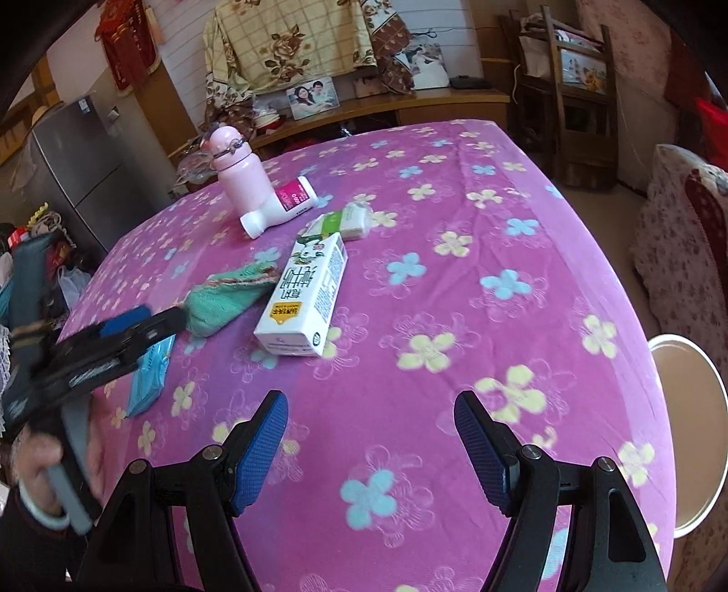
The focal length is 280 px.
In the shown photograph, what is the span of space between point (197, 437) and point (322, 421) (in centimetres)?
12.8

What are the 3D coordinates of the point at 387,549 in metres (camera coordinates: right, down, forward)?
(0.013, 0.138, 0.131)

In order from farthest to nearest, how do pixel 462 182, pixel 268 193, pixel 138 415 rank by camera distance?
pixel 268 193
pixel 462 182
pixel 138 415

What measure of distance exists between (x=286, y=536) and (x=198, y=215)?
0.667m

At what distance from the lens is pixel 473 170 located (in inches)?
13.83

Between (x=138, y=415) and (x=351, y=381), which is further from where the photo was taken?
(x=138, y=415)

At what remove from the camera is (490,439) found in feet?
0.257

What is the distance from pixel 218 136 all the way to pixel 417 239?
30.6 centimetres

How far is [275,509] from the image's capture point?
0.524ft

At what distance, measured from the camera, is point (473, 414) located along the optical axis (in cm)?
9.3

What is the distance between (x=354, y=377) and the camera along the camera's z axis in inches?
8.22

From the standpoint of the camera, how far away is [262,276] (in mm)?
257

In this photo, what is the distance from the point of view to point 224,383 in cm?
23.6

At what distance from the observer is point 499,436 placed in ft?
0.260

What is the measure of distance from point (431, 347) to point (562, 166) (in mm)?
1292

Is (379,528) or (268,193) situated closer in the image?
(379,528)

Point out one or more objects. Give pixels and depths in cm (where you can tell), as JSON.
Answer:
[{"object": "carton", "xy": [305, 301], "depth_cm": 21.4}, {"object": "cream bin", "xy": [692, 428]}]

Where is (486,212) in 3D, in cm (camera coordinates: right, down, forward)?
(13.7, -12.8, 28.5)
